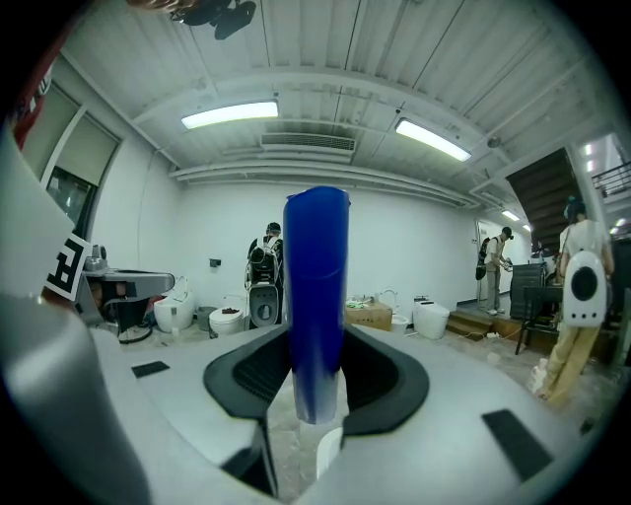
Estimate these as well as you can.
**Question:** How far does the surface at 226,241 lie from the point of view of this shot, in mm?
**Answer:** Close to 2308 millimetres.

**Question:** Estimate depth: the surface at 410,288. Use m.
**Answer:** Around 2.414 metres.

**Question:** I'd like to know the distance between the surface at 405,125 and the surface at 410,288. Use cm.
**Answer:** Somewhere around 250.9 centimetres.

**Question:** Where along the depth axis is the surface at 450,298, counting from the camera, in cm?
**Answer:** It's about 244.9 centimetres away.

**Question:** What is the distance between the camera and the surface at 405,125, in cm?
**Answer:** Around 115.6 centimetres.

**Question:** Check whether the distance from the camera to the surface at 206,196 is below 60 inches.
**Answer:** no

